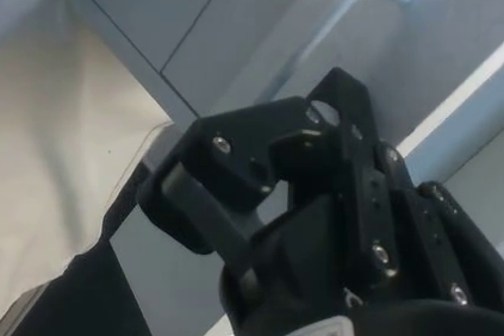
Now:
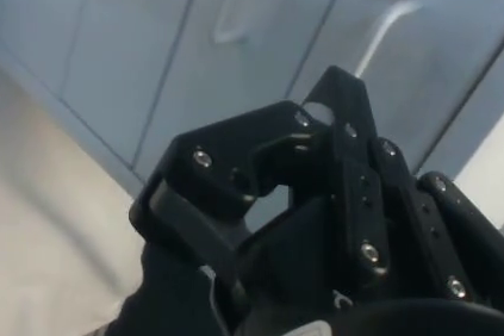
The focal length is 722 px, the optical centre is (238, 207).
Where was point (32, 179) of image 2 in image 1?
[55, 134]
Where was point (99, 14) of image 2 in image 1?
[235, 1]
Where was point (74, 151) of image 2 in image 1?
[97, 111]
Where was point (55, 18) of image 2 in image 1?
out of view
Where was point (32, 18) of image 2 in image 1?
out of view
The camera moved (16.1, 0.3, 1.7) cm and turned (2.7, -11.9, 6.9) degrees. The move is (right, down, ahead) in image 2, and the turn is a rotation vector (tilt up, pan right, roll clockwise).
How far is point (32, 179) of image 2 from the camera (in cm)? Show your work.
In image 1: (55, 134)
Lens distortion: small
Without the rotation = (55, 134) rotated by (-2.7, 11.9, -6.9) degrees = (204, 183)
Disparity in x = 204 − 32 = 172 px
Pixels from centre = 204 − 238 = -34 px
Depth = (focal length × move right − pixels from centre × move ahead) ÷ disparity = (722 × 16.1 − (-34) × 1.7) ÷ 172 = (11624.2 − (-57.8)) ÷ 172 = 11682 ÷ 172 = 67.9 cm
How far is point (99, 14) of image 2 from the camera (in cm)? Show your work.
In image 1: (235, 1)
Lens distortion: small
Without the rotation = (235, 1) rotated by (-2.7, 11.9, -6.9) degrees = (363, 27)
Disparity in x = 363 − 99 = 264 px
Pixels from centre = 363 − 238 = 125 px
Depth = (focal length × move right − pixels from centre × move ahead) ÷ disparity = (722 × 16.1 − 125 × 1.7) ÷ 264 = (11624.2 − 212.5) ÷ 264 = 11411.7 ÷ 264 = 43.2 cm
